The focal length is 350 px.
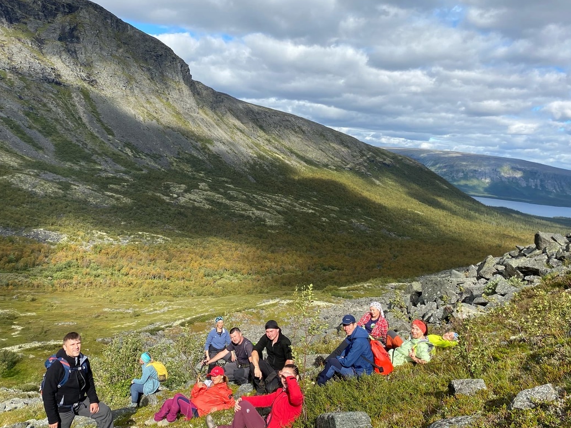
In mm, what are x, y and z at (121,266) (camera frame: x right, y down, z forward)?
(-21386, 6789, 45271)

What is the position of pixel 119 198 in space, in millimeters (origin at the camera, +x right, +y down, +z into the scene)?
(-34255, -3264, 71137)

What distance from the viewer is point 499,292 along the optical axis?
19374mm

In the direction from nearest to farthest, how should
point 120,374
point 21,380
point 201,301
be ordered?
point 120,374, point 21,380, point 201,301

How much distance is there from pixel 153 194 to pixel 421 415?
262ft

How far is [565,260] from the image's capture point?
70.7ft

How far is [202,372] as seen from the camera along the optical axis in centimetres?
1477

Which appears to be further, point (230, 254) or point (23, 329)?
point (230, 254)

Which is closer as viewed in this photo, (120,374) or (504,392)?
(504,392)

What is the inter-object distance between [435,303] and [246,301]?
2160 cm

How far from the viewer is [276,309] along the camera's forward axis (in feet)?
110

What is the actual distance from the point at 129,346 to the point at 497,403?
46.7ft

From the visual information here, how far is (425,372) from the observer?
971 cm

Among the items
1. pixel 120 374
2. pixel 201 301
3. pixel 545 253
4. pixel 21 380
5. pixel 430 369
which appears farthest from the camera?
pixel 201 301

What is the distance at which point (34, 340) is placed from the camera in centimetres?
2482

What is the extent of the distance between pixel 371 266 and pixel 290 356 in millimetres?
51894

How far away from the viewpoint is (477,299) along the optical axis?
19.4 m

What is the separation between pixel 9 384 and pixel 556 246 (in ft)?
120

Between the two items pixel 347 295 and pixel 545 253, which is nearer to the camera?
pixel 545 253

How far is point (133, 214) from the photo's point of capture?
65714 millimetres

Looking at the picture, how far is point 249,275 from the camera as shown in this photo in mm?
50853

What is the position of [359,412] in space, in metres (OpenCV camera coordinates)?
(1.44, 3.85, 6.94)

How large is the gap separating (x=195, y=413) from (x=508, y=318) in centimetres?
1142
